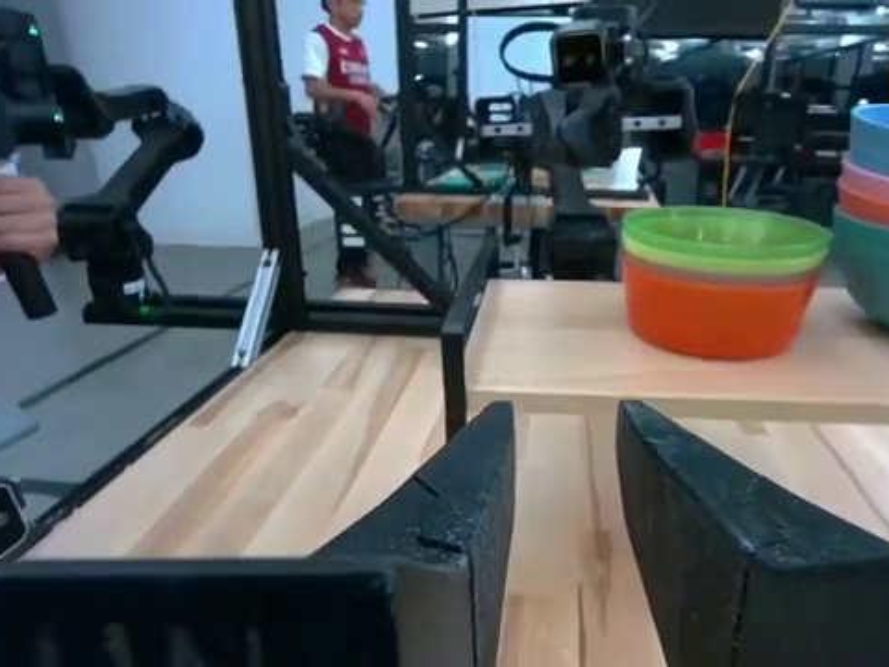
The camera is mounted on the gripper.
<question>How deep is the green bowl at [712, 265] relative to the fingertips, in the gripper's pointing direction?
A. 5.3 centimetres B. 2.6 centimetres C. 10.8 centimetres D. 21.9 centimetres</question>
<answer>D.</answer>
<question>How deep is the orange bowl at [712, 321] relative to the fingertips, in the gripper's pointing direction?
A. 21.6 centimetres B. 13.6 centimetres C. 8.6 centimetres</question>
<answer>A.</answer>
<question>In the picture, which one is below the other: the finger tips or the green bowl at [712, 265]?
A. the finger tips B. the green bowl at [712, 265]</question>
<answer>A.</answer>
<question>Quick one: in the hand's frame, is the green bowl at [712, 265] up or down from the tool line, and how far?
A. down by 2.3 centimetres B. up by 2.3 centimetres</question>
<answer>A.</answer>
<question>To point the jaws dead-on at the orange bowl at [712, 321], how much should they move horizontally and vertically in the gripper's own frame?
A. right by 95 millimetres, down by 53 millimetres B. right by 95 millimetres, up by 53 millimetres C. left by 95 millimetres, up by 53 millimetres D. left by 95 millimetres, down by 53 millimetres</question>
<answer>A.</answer>
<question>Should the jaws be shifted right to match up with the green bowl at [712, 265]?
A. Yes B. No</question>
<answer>A.</answer>
